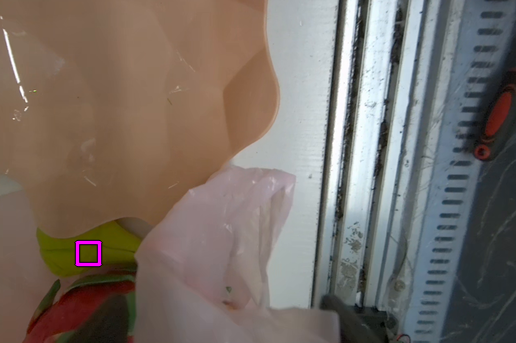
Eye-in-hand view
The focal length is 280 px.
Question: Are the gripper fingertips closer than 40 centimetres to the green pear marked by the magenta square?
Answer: yes

